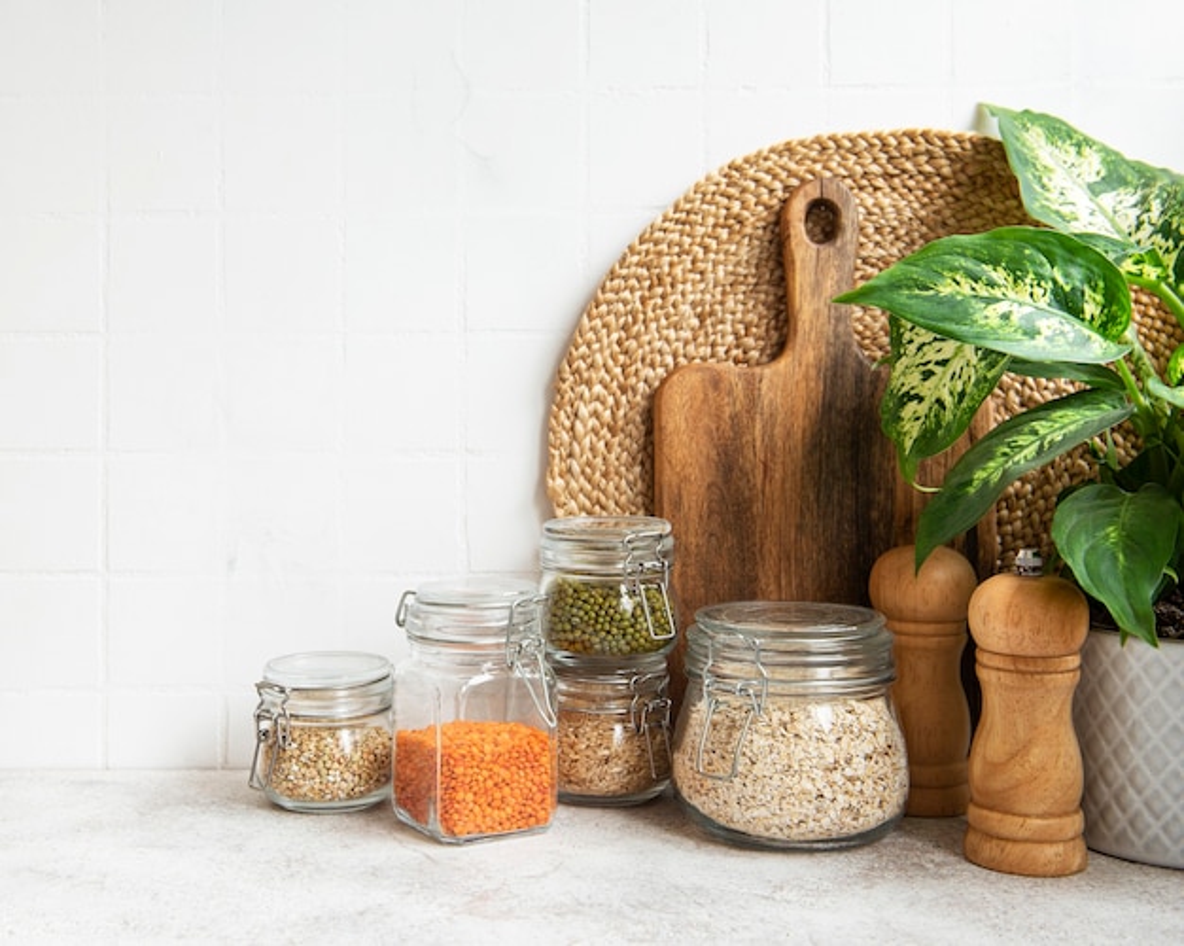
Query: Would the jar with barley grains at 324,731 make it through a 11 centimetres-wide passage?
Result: Yes.
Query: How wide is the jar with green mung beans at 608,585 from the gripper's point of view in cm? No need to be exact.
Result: Something like 8 centimetres.
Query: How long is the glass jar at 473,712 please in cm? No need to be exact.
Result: Roughly 14 centimetres.
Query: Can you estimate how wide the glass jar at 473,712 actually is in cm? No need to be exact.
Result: Roughly 8 centimetres.
